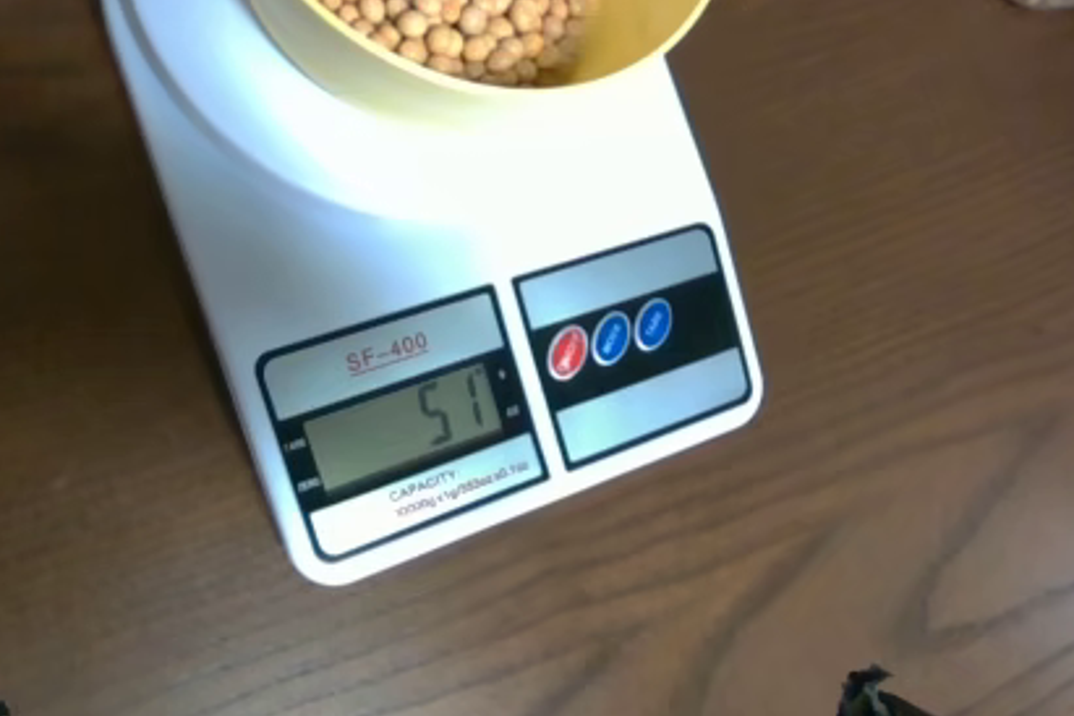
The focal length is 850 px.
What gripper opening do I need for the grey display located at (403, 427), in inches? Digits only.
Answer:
0.7
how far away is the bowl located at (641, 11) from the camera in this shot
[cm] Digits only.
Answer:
20.2
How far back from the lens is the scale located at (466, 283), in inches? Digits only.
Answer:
8.9
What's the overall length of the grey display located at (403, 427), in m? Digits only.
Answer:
0.051
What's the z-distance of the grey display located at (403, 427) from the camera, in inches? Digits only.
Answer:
8.7
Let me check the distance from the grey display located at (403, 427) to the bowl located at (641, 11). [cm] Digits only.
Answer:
11.6
